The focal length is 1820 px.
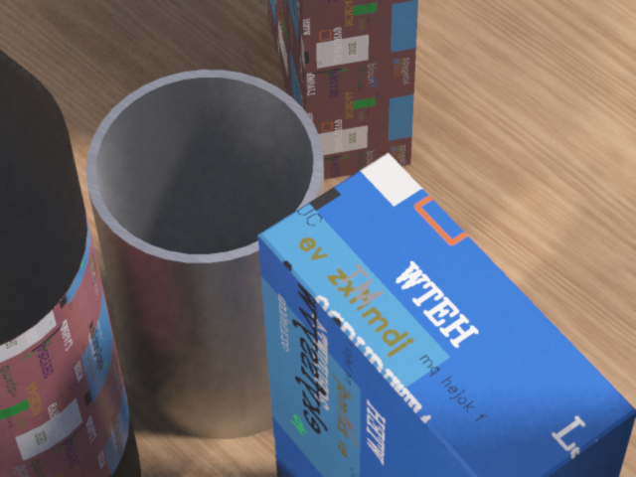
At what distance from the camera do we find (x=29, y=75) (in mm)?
465

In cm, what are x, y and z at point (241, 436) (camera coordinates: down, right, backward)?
(6.8, -2.6, -62.5)

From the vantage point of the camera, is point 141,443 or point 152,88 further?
point 141,443

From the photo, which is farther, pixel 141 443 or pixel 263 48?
pixel 263 48

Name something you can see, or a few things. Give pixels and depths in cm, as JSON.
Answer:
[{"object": "mug", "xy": [198, 198], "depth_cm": 62.3}]

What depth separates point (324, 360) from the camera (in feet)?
1.51

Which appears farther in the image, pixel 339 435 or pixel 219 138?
pixel 219 138

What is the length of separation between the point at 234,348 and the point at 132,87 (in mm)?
171

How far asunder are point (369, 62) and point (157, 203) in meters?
0.09

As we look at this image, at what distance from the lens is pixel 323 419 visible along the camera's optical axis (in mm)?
488

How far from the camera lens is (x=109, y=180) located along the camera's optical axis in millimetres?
573

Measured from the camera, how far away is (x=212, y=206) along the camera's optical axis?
0.63 metres

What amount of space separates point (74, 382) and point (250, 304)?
0.07 m

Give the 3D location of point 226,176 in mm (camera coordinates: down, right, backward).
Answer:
(-21, -31, -613)

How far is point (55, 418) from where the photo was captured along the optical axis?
1.700 ft

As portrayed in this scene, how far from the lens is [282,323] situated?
47.2 cm

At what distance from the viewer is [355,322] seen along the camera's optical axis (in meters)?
0.43

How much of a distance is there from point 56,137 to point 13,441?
0.338 ft
